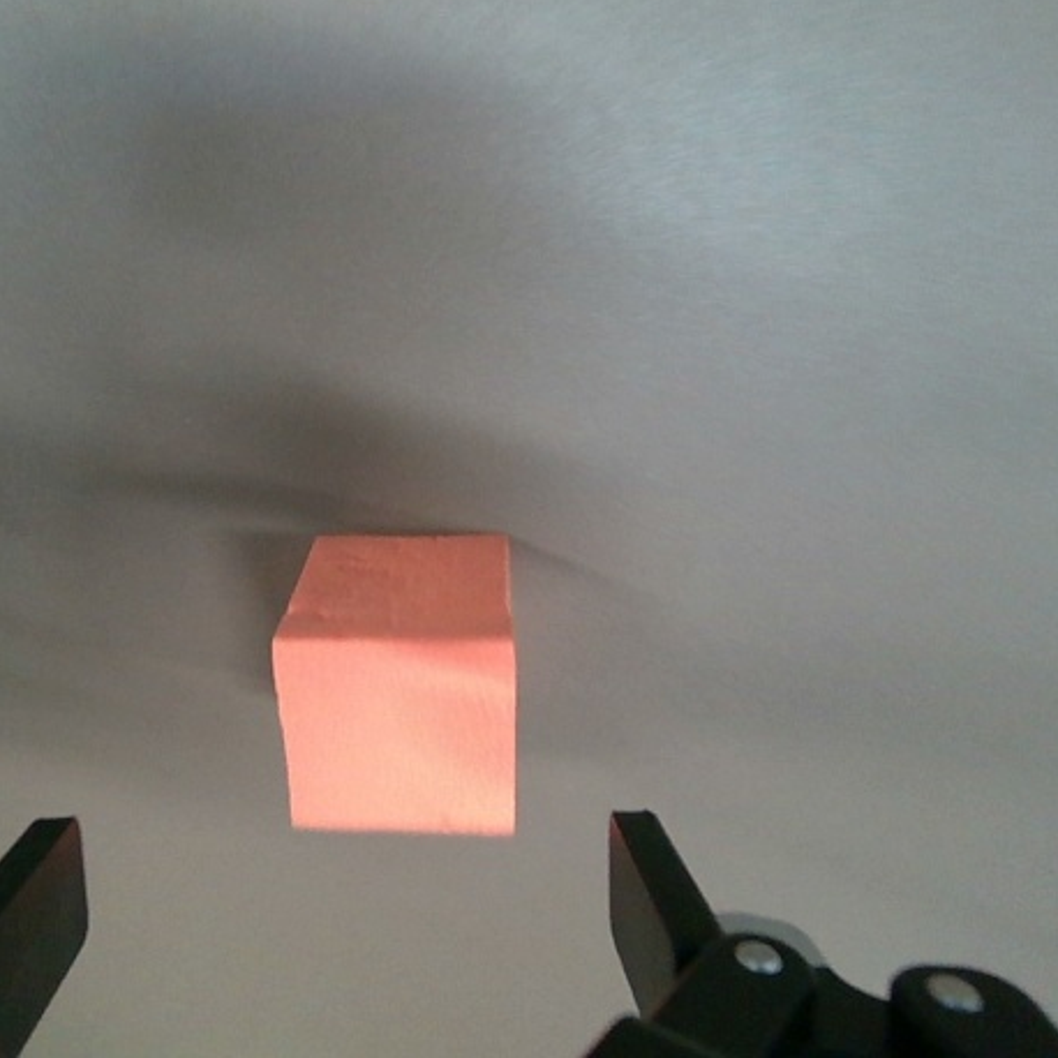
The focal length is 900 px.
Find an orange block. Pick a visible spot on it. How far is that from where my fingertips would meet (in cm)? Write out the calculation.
Where the fingertips would meet: at (348, 832), depth ≈ 16.4 cm
Orange block: at (393, 643), depth ≈ 21.0 cm
Forward = object depth - fingertip depth = 21.0 - 16.4 = 4.6 cm
Right of the fingertips ≈ 0.8 cm
Down from the fingertips ≈ -2.8 cm
Distance = sqrt(forward^2 + right^2 + down^2) = sqrt(4.6^2 + 0.8^2 + (-2.8)^2) = 5.4 cm
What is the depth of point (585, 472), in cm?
25.9
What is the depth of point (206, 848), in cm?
32.6
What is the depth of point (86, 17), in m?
0.225
